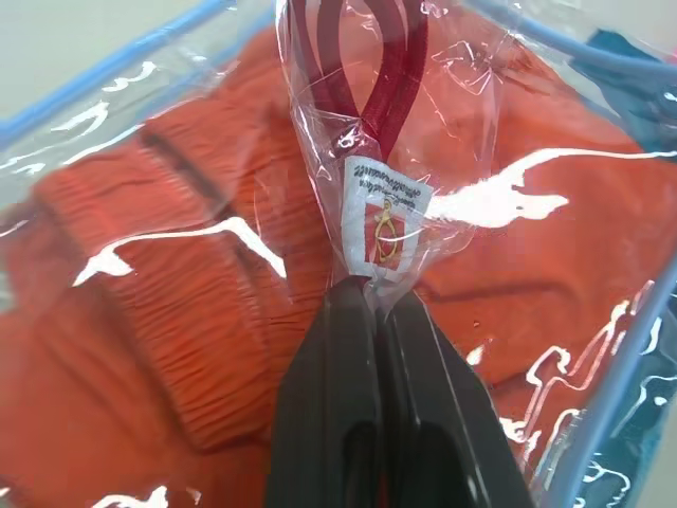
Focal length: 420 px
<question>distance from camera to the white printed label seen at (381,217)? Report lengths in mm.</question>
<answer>~89 mm</answer>
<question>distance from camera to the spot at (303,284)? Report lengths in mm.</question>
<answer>~101 mm</answer>
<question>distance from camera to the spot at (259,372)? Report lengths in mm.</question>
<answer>~94 mm</answer>
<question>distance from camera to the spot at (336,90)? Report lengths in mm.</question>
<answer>~94 mm</answer>
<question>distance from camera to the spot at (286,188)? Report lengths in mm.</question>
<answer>~112 mm</answer>
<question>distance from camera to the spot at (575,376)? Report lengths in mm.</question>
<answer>~104 mm</answer>
